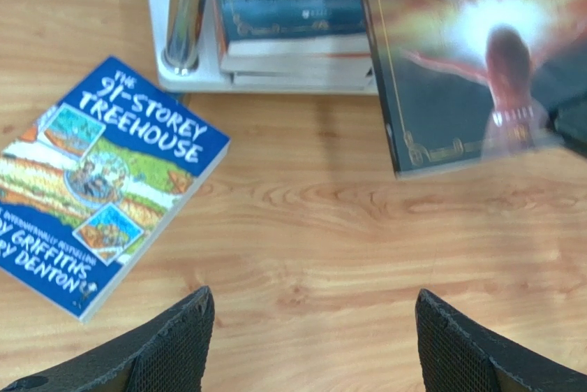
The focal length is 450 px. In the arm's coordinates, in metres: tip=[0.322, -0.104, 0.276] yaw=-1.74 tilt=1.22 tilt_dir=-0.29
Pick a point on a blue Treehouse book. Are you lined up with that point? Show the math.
Blue Treehouse book: at (66, 206)
Going straight down, the gripper lands at: (215, 356)
Gap right in the picture ~ -0.129 m
Gap up in the picture ~ 0.108 m
Picture right, in the arm's axes = (cos(yaw), sin(yaw)) = (cos(-1.74), sin(-1.74)) = (-0.168, -0.986)
Picture up, in the arm's axes = (-sin(yaw), cos(yaw)) = (0.986, -0.168)
Move = gap right * picture right + gap up * picture up = -0.129 * (-0.168, -0.986) + 0.108 * (0.986, -0.168) = (0.128, 0.109) m
Target = tip + move = (0.322, -0.104) + (0.128, 0.109) = (0.450, 0.005) m
Length of the move = sqrt(0.128**2 + 0.109**2) = 0.168 m
Lined up (within 0.02 m)? 0.168 >= 0.02, so no
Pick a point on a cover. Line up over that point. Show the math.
Cover: at (491, 50)
Going straight down, the gripper lands at: (215, 356)
Gap right in the picture ~ 0.114 m
Gap up in the picture ~ 0.158 m
Picture right, in the arm's axes = (cos(yaw), sin(yaw)) = (cos(-1.74), sin(-1.74)) = (-0.168, -0.986)
Picture up, in the arm's axes = (-sin(yaw), cos(yaw)) = (0.986, -0.168)
Move = gap right * picture right + gap up * picture up = 0.114 * (-0.168, -0.986) + 0.158 * (0.986, -0.168) = (0.137, -0.139) m
Target = tip + move = (0.322, -0.104) + (0.137, -0.139) = (0.459, -0.243) m
Length of the move = sqrt(0.137**2 + (-0.139)**2) = 0.195 m
Lined up to begin with (within 0.02 m)? 0.195 >= 0.02, so no
